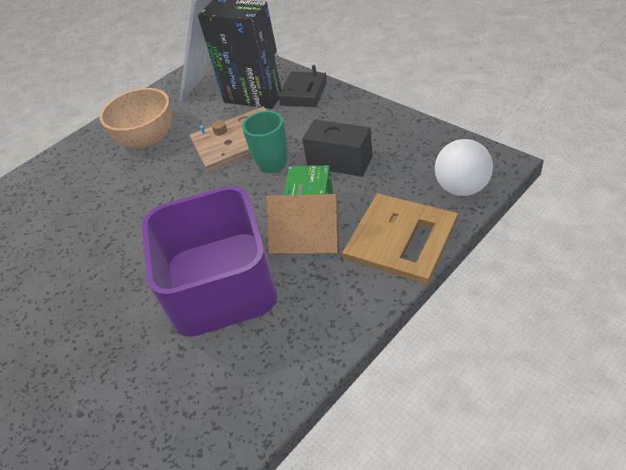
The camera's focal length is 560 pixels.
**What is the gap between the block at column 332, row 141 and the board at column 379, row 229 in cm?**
4.9

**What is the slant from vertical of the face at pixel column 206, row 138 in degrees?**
90

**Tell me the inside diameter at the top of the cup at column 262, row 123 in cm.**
5.0

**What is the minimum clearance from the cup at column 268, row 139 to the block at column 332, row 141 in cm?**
2.7

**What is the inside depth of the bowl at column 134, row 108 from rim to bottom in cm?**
4.9

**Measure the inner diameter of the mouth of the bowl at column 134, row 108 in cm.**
10.0

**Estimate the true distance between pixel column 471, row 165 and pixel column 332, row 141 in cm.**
18.7

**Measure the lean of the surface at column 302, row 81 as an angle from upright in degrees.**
90

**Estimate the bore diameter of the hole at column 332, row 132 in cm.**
2.2

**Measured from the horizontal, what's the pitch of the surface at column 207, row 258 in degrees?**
0

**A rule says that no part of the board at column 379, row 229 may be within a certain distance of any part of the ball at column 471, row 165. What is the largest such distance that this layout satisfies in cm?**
2.5

